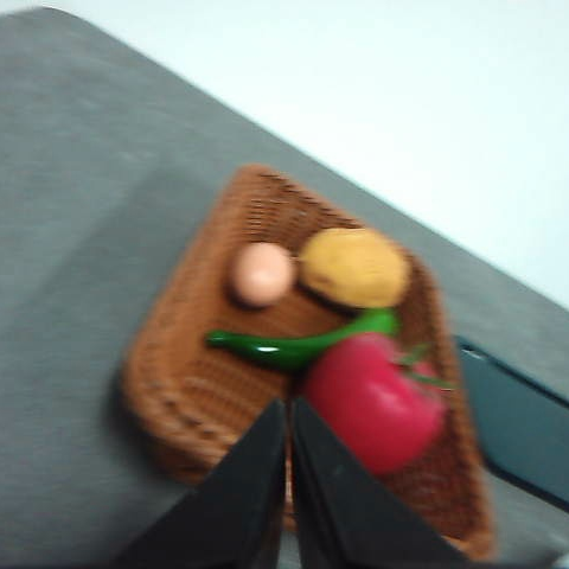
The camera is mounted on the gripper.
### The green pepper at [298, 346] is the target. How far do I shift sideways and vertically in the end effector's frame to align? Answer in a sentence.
To line the gripper up with the green pepper at [298, 346] in its own frame, it should move 0.005m right and 0.084m down.

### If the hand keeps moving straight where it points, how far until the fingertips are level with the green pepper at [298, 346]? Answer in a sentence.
The along-axis distance from the fingertips to the green pepper at [298, 346] works out to 0.199m.

